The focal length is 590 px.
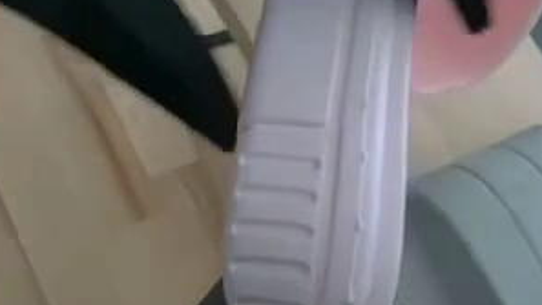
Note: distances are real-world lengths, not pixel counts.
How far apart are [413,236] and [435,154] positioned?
7.6 centimetres

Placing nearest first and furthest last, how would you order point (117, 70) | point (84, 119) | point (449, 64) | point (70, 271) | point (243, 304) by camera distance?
1. point (243, 304)
2. point (117, 70)
3. point (449, 64)
4. point (70, 271)
5. point (84, 119)

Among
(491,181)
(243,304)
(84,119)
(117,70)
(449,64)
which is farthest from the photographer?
(84,119)

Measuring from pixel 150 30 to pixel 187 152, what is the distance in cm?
32.2

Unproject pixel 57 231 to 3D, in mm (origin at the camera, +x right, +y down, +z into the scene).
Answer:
(-132, 49, 355)

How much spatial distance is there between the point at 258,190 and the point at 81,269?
30.3 centimetres

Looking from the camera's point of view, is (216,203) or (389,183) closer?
(389,183)

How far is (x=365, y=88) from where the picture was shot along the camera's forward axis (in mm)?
81

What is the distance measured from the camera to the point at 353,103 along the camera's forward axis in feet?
0.26

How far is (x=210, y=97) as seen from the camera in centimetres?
10.5

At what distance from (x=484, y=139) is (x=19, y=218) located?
0.28 meters

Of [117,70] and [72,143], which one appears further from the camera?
[72,143]

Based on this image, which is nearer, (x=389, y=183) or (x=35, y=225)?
(x=389, y=183)

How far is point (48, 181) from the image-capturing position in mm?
365

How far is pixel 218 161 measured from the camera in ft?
1.39

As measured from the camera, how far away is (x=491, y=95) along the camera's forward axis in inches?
13.86

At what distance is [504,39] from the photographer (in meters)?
0.17

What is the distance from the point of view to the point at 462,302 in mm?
237

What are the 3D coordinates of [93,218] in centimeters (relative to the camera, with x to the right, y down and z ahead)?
(-11.3, 4.2, 36.9)

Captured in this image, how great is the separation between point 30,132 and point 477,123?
271 millimetres

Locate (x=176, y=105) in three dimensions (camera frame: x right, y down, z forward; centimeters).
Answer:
(-1.7, -0.8, 10.5)

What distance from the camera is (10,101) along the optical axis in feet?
1.23
